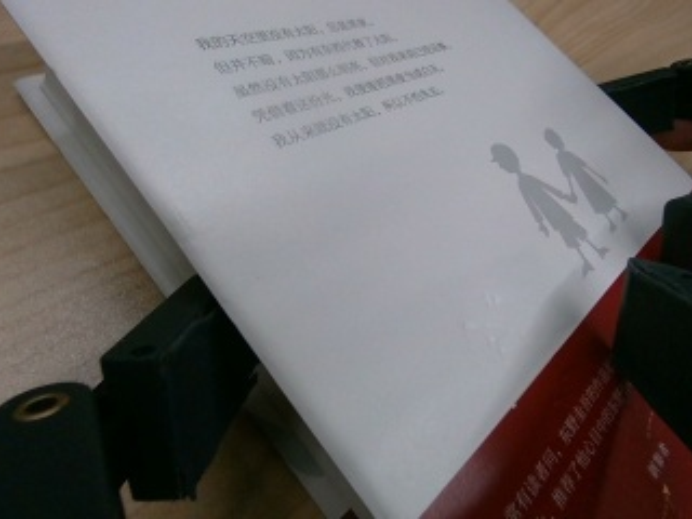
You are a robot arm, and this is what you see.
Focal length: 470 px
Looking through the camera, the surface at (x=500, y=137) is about 0.11 m away.
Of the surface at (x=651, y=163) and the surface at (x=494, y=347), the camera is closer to the surface at (x=494, y=347).
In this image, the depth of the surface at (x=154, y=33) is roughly 0.08 m.
